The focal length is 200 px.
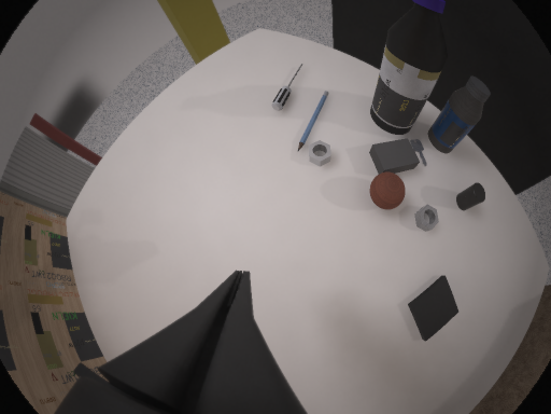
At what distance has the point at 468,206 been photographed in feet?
0.519

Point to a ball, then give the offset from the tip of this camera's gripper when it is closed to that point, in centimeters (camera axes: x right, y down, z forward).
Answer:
[387,191], offset (12.8, -6.0, 5.1)

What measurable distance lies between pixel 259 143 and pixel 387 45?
20.1 cm

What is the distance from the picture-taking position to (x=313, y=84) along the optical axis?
0.884 feet

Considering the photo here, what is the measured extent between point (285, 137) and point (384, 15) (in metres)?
0.602

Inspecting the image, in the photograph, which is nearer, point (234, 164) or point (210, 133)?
point (234, 164)

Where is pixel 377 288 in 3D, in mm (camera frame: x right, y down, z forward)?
(108, 86, 176)

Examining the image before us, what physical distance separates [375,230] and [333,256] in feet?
0.180

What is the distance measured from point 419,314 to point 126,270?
40.7 cm

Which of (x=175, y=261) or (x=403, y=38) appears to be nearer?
(x=403, y=38)

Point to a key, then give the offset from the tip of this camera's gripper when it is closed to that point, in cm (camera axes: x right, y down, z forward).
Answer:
(419, 149), offset (21.2, -12.2, 9.0)

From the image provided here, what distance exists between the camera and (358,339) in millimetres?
163

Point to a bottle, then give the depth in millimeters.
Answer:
(409, 67), 122 millimeters

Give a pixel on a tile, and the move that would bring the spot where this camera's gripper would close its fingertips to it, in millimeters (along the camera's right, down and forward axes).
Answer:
(434, 307), offset (196, 66, 31)

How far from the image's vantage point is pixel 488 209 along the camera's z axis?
161 millimetres

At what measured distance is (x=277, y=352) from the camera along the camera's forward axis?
175 millimetres

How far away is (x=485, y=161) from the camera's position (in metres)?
0.177

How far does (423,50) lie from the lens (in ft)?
0.319

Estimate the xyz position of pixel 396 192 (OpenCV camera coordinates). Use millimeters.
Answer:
(117, -14, 164)

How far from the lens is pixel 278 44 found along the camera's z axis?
0.328 metres

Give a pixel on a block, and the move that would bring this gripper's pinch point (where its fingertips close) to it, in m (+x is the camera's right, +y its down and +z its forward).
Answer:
[394,156], offset (0.158, -0.104, 0.078)

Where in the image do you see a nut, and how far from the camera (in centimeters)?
(320, 148), 22.8 centimeters
